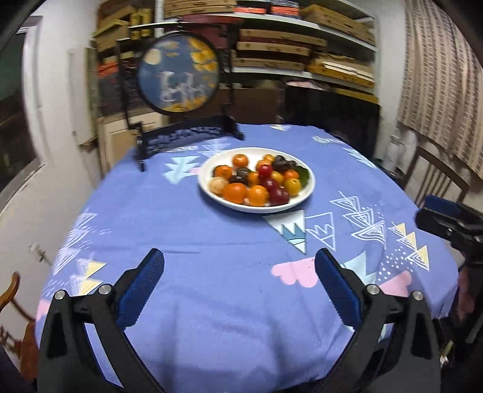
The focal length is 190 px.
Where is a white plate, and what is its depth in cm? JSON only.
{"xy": [255, 154], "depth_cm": 50.4}
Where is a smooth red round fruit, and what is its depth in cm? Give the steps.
Pixel: (279, 195)
Edges: (269, 196), (289, 196)
Apparent size = 289 - 269 = 20 px
True size: about 3.6 cm
Depth = focal length * true size / apparent size = 190 * 3.6 / 20 = 34.2 cm
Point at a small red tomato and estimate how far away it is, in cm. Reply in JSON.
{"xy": [265, 169], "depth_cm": 38.4}
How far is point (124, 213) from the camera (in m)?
0.34
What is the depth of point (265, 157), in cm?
45.6
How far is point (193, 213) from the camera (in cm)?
34.7
